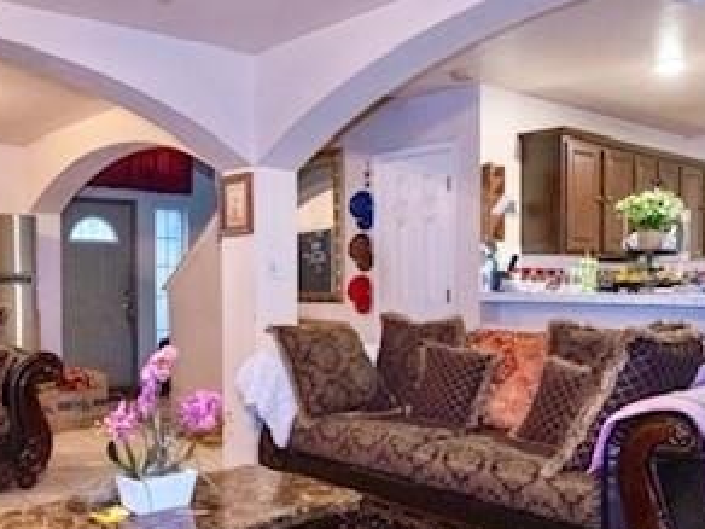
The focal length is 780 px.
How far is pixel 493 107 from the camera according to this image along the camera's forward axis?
5618 millimetres

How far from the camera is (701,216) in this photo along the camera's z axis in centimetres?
728

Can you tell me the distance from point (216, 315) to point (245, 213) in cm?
139

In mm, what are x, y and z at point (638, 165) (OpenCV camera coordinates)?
(2185, -753, 6367)

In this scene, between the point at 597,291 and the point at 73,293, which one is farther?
the point at 73,293

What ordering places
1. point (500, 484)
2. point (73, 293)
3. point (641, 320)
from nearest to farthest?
point (500, 484) → point (641, 320) → point (73, 293)

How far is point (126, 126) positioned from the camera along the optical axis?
5995 millimetres

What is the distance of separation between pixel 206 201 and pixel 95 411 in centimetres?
380

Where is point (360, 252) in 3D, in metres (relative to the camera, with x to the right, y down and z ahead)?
(0.05, -0.09, 6.13)

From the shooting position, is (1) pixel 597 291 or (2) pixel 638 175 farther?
(2) pixel 638 175

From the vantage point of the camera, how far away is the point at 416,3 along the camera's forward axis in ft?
12.6

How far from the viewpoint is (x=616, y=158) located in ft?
20.1

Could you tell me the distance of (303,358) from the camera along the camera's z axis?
393 cm

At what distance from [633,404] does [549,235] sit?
2.96 meters

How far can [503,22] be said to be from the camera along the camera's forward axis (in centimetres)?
376

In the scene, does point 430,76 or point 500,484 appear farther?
point 430,76

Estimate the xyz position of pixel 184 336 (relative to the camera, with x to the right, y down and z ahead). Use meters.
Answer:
(-1.40, 0.60, 6.33)

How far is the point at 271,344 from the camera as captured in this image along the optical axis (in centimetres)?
409

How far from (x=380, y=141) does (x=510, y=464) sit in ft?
11.5

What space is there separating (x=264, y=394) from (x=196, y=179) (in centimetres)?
575

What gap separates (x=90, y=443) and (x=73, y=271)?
10.7 feet

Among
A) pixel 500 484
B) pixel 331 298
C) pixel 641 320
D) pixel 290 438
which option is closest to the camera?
pixel 500 484

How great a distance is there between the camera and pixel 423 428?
3523 mm
